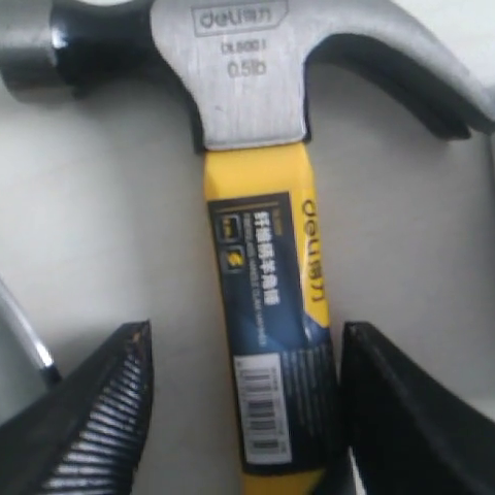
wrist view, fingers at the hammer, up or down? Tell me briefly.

Up, as the camera sees it.

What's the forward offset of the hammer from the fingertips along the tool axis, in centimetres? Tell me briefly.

About 0.7 cm.

